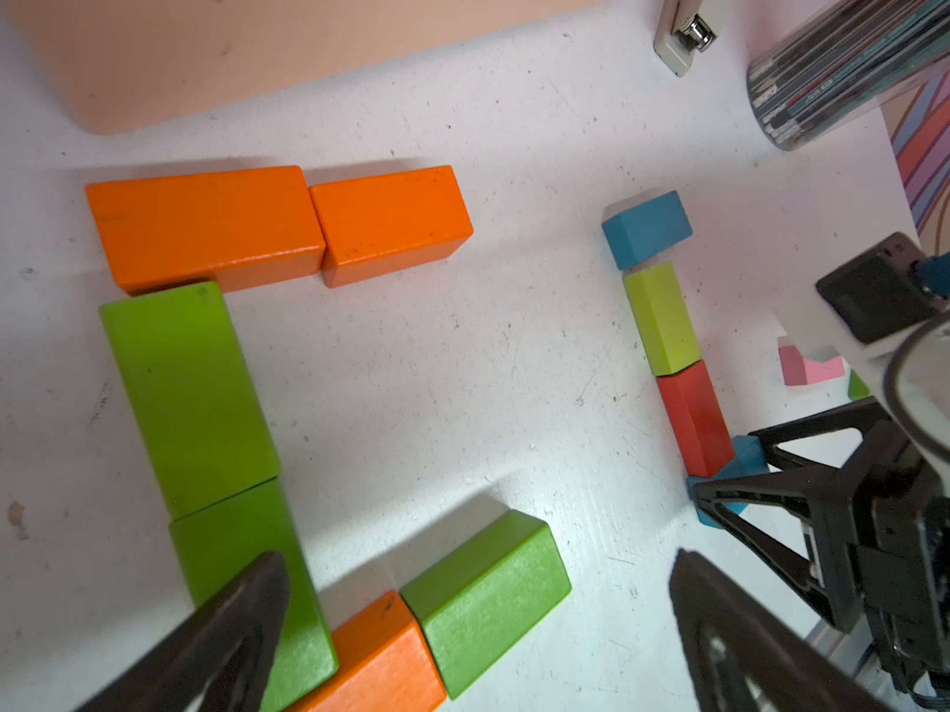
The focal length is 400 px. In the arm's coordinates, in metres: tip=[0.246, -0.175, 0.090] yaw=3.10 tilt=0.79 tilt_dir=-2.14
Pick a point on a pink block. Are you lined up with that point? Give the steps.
Pink block: pixel (803, 372)
Spot straight below the gripper: (389, 517)
Error right in the picture ≈ 0.303 m
Error up in the picture ≈ 0.074 m
Picture right, in the arm's axes = (cos(yaw), sin(yaw)) = (cos(3.10), sin(3.10)) = (-0.999, 0.042)
Picture up, in the arm's axes = (-sin(yaw), cos(yaw)) = (-0.042, -0.999)
Move = error right × picture right + error up × picture up = 0.303 × (-0.999, 0.042) + 0.074 × (-0.042, -0.999) = (-0.306, -0.061) m
Goal = tip + move = (0.246, -0.175) + (-0.306, -0.061) = (-0.060, -0.236) m
Distance to move = √((-0.306)² + (-0.061)²) = 0.312 m
Lined up (within 0.02 m)? 0.312 ≥ 0.02, so no
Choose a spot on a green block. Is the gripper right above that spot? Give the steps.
Green block: pixel (491, 589)
Spot straight below the gripper: (389, 517)
Error right in the picture ≈ 0.032 m
Error up in the picture ≈ -0.022 m
Picture right, in the arm's axes = (cos(yaw), sin(yaw)) = (cos(3.10), sin(3.10)) = (-0.999, 0.042)
Picture up, in the arm's axes = (-sin(yaw), cos(yaw)) = (-0.042, -0.999)
Move = error right × picture right + error up × picture up = 0.032 × (-0.999, 0.042) + (-0.022) × (-0.042, -0.999) = (-0.031, 0.023) m
Goal = tip + move = (0.246, -0.175) + (-0.031, 0.023) = (0.215, -0.152) m
Distance to move = √((-0.031)² + 0.023²) = 0.039 m
Lined up (within 0.02 m)? 0.039 ≥ 0.02, so no
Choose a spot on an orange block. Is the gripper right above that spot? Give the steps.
Orange block: pixel (230, 228)
Spot straight below the gripper: (389, 517)
Error right in the picture ≈ -0.063 m
Error up in the picture ≈ 0.090 m
Picture right, in the arm's axes = (cos(yaw), sin(yaw)) = (cos(3.10), sin(3.10)) = (-0.999, 0.042)
Picture up, in the arm's axes = (-sin(yaw), cos(yaw)) = (-0.042, -0.999)
Move = error right × picture right + error up × picture up = -0.063 × (-0.999, 0.042) + 0.090 × (-0.042, -0.999) = (0.059, -0.093) m
Goal = tip + move = (0.246, -0.175) + (0.059, -0.093) = (0.305, -0.268) m
Distance to move = √(0.059² + (-0.093)²) = 0.110 m
Lined up (within 0.02 m)? 0.110 ≥ 0.02, so no
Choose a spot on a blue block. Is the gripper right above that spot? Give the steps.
Blue block: pixel (649, 226)
Spot straight below the gripper: (389, 517)
Error right in the picture ≈ 0.143 m
Error up in the picture ≈ 0.143 m
Picture right, in the arm's axes = (cos(yaw), sin(yaw)) = (cos(3.10), sin(3.10)) = (-0.999, 0.042)
Picture up, in the arm's axes = (-sin(yaw), cos(yaw)) = (-0.042, -0.999)
Move = error right × picture right + error up × picture up = 0.143 × (-0.999, 0.042) + 0.143 × (-0.042, -0.999) = (-0.149, -0.137) m
Goal = tip + move = (0.246, -0.175) + (-0.149, -0.137) = (0.097, -0.312) m
Distance to move = √((-0.149)² + (-0.137)²) = 0.202 m
Lined up (within 0.02 m)? 0.202 ≥ 0.02, so no
